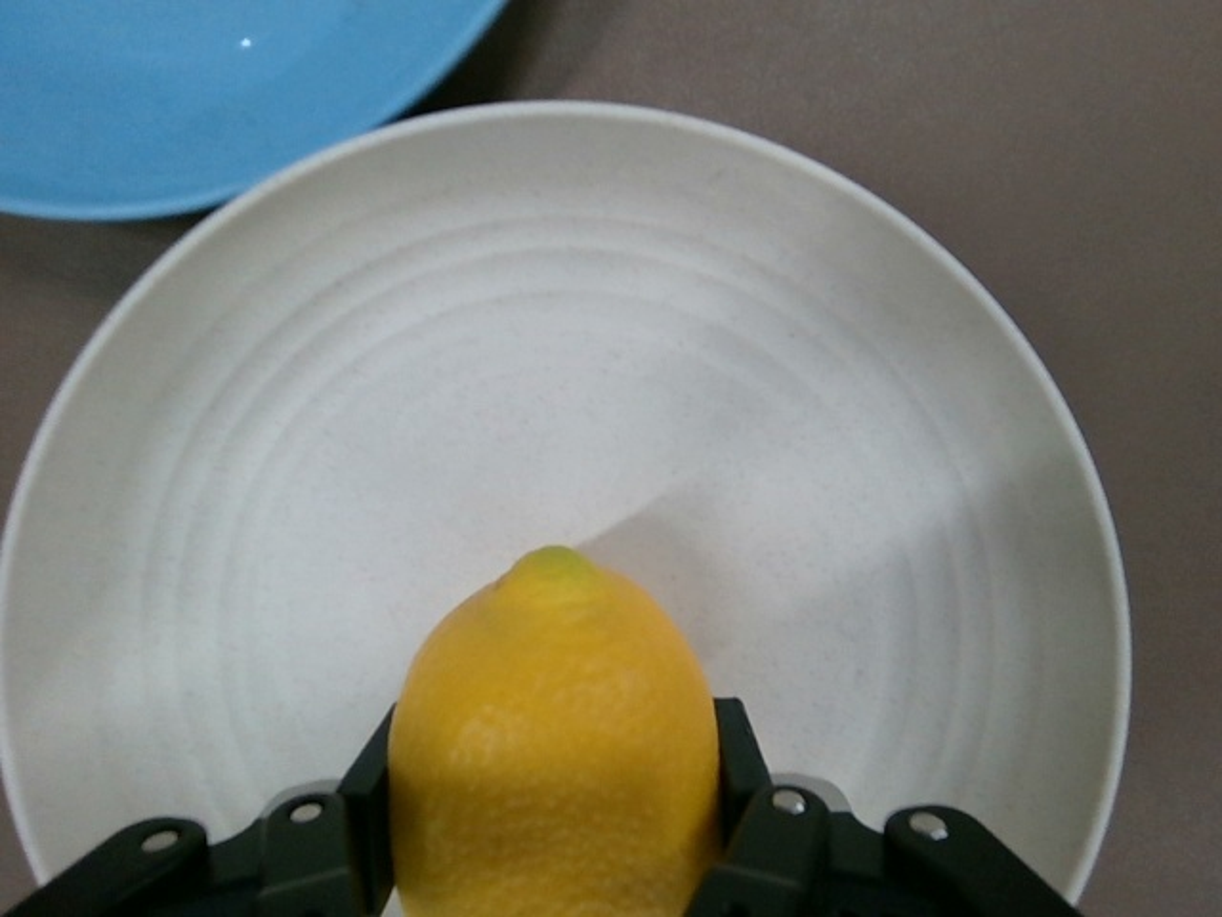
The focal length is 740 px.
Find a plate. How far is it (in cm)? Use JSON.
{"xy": [573, 344], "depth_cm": 16.2}
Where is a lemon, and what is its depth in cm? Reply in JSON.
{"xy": [554, 746], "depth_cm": 11.2}
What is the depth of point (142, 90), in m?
0.157
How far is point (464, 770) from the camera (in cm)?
11.2
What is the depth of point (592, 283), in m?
0.158
